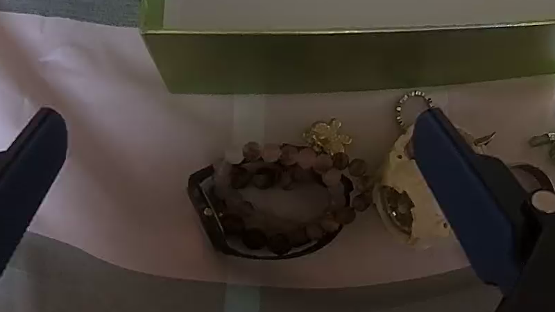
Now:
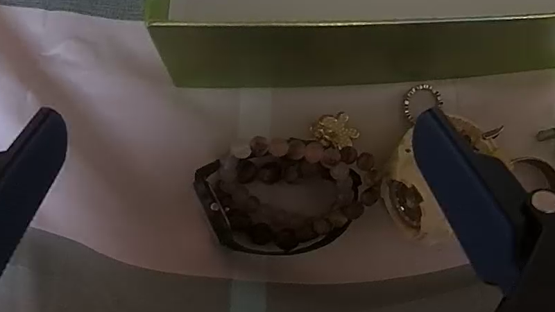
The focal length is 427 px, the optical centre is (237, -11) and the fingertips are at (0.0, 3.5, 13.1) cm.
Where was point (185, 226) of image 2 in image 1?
[179, 231]
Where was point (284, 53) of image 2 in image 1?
[278, 60]
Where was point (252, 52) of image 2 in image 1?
[245, 59]
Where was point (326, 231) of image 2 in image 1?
[318, 236]
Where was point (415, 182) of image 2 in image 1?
[407, 187]
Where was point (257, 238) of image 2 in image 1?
[250, 243]
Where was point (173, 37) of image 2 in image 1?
[167, 45]
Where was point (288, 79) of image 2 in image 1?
[282, 86]
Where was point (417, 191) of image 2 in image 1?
[409, 196]
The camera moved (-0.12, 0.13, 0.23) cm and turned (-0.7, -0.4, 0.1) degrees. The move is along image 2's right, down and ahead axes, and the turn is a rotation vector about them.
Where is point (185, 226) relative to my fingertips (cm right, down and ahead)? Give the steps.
In image 1: (179, 231)
Lens distortion: too large to triangulate
Depth ≈ 17.6 cm
Right of the camera ≈ -2.4 cm
Down from the camera ≈ 11.0 cm
From the fingertips = (right, down, depth) - fingertips = (-2.4, 11.0, 17.6) - (0.0, 3.5, 13.1) = (-2.4, 7.5, 4.5) cm
Between the fingers? no
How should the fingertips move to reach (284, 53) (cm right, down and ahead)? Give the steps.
In image 1: (278, 60)
Lens distortion: small
Corrected for the turn = (278, 60) rotated by (0.7, 0.4, -0.1) degrees = (281, 55)
Shift in x = 281 - 284 = -3 px, too small to triangulate
Depth ≈ 17.1 cm
Right of the camera = (x - centre x) * depth / focal length = (284 - 237) * 17.1 / 427 = 1.9 cm
Down from the camera = (y - centre y) * depth / focal length = (53 - (-11)) * 17.1 / 427 = 2.6 cm
From the fingertips = (right, down, depth) - fingertips = (1.9, 2.6, 17.1) - (0.0, 3.5, 13.1) = (1.9, -0.9, 4.0) cm
Between the fingers? no
